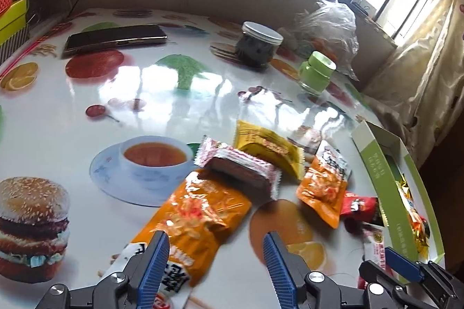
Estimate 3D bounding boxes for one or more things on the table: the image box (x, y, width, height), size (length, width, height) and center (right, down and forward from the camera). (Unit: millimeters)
- red snack packet: [194, 136, 87, 64]; [74, 26, 20]; [7, 11, 176] mm

